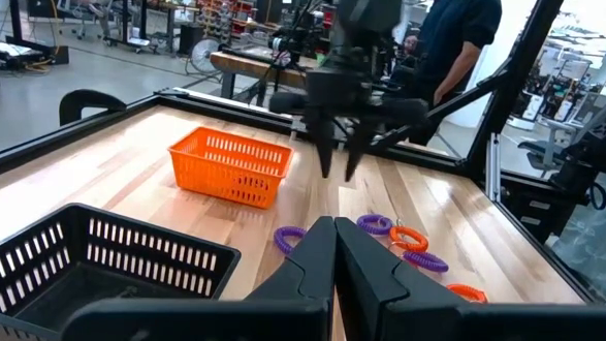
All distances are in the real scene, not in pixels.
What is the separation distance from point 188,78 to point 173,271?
13.170ft

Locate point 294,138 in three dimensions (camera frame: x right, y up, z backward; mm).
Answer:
(-18, 70, -745)

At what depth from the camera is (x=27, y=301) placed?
24.9 centimetres

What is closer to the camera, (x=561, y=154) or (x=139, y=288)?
(x=139, y=288)

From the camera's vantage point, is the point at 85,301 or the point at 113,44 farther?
the point at 113,44

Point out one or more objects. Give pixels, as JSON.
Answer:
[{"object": "person", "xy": [460, 34]}]

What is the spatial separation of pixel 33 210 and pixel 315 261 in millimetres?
398

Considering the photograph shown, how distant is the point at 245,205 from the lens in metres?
0.45

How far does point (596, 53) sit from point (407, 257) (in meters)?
3.56

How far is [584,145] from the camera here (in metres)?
0.76

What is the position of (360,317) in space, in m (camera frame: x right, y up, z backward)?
(0.013, -0.033, -0.073)

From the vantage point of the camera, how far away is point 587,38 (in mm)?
2807

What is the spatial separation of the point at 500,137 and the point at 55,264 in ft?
2.75

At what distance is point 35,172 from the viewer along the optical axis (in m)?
0.41

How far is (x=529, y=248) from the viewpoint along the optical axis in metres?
0.51

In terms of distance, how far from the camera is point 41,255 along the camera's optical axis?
261 millimetres

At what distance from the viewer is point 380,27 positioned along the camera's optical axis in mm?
327

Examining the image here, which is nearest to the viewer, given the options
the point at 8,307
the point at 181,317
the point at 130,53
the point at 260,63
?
the point at 181,317
